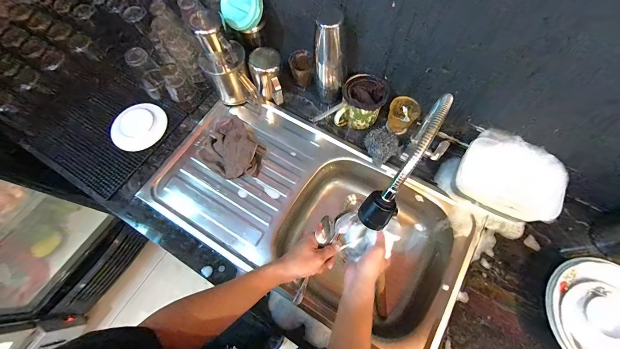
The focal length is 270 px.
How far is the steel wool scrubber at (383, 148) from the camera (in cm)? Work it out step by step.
Edges: (372, 129), (388, 160)
Actual size ≈ 8.6 cm
Size in pixels = √((388 − 372)² + (160 − 129)²) = 35 px
Depth = focal length × actual size / size in pixels = 270 × 8.6 / 35 = 66.3 cm
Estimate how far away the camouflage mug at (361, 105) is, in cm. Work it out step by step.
Edges: (370, 74), (355, 129)
Actual size ≈ 14.6 cm
Size in pixels = √((370 − 355)² + (129 − 74)²) = 57 px
Depth = focal length × actual size / size in pixels = 270 × 14.6 / 57 = 69.2 cm
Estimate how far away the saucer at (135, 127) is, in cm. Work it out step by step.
Edges: (110, 127), (166, 127)
Actual size ≈ 15.3 cm
Size in pixels = 166 − 110 = 56 px
Depth = focal length × actual size / size in pixels = 270 × 15.3 / 56 = 73.8 cm
